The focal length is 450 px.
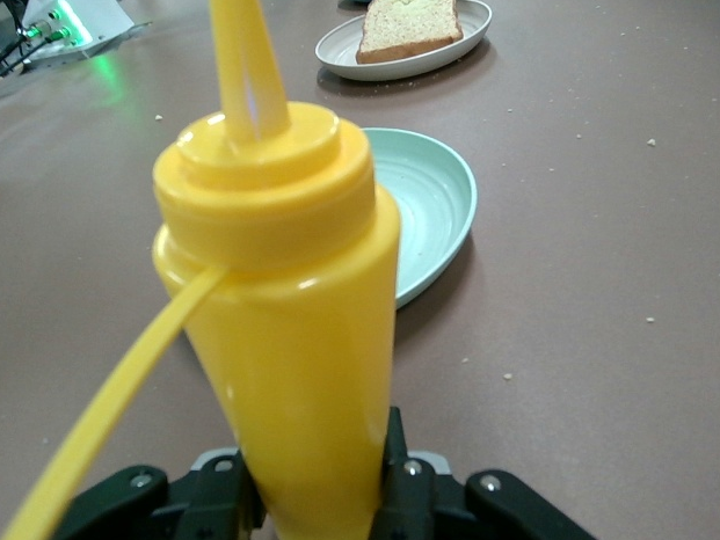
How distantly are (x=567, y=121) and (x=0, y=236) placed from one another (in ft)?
1.631

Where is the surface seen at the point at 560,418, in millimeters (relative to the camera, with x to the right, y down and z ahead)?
(82, 61, 181)

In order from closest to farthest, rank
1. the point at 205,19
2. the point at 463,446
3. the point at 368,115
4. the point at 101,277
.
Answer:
the point at 463,446 < the point at 101,277 < the point at 368,115 < the point at 205,19

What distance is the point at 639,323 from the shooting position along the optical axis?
0.204m

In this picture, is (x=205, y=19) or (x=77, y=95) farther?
(x=205, y=19)

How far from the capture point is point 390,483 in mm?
110

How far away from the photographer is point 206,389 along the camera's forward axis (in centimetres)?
23.1

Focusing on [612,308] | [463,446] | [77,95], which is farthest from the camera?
[77,95]

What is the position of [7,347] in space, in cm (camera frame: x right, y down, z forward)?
(-23.0, 5.0, 29.2)

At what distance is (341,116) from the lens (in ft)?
1.402

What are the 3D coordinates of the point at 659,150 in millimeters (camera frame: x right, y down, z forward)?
(195, -78, 289)

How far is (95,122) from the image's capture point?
576 mm

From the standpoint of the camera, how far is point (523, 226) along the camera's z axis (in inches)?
10.46

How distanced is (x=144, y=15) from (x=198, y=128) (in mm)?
1226

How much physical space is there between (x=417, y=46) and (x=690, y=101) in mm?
261

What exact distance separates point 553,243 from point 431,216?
73mm

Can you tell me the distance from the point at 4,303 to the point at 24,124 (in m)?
0.439

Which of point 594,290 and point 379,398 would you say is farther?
point 594,290

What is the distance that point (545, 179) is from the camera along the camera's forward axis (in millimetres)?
294

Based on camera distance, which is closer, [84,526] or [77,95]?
[84,526]

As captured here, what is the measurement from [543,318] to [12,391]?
30.0 cm

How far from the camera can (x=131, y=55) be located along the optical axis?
0.790 m

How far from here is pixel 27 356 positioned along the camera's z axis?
0.281 m
